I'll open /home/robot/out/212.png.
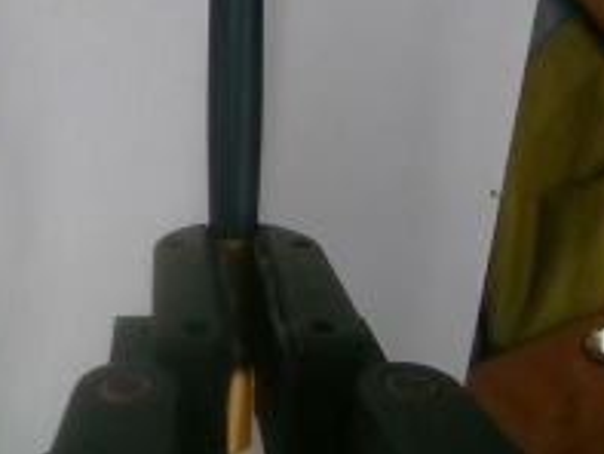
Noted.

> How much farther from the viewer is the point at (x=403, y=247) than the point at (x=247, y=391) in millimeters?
112
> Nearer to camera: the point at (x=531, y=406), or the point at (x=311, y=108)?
point at (x=311, y=108)
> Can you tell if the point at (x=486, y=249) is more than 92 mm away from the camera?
Yep
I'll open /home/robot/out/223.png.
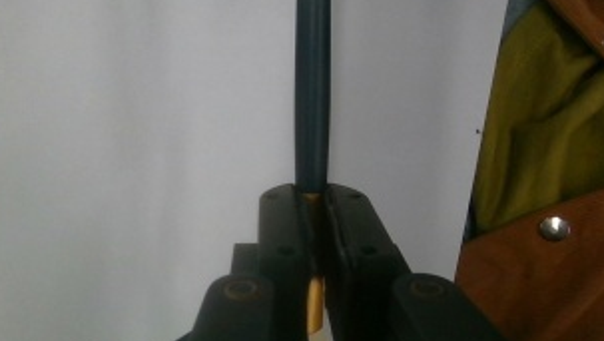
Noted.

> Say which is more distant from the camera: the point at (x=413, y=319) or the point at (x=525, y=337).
point at (x=525, y=337)
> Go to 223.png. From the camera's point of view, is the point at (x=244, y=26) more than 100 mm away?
Yep
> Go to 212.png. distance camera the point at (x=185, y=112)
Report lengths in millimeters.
187
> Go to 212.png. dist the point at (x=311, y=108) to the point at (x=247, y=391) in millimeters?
122
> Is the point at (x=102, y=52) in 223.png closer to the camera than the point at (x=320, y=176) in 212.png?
Yep
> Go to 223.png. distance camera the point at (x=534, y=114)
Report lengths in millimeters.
267
